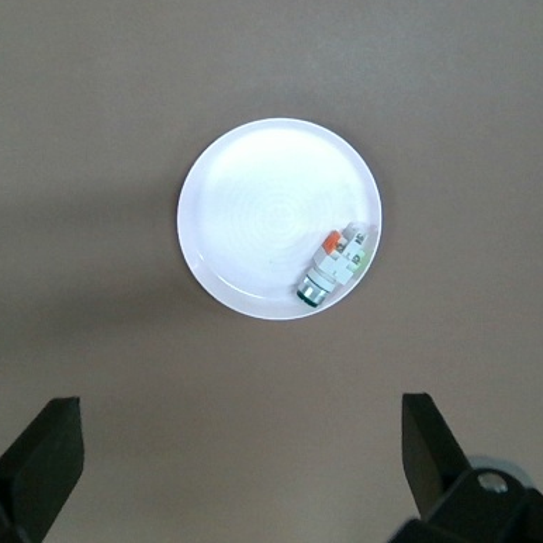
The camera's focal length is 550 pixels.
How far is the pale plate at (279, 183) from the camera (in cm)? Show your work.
Actual size: about 18.4 cm
Opposite edges: (177, 218), (380, 218)
Apparent size = 380 - 177 = 203 px
Depth = focal length * actual size / apparent size = 550 * 18.4 / 203 = 49.9 cm
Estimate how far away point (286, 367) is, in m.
0.531
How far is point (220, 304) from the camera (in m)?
0.517
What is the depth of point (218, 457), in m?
0.542
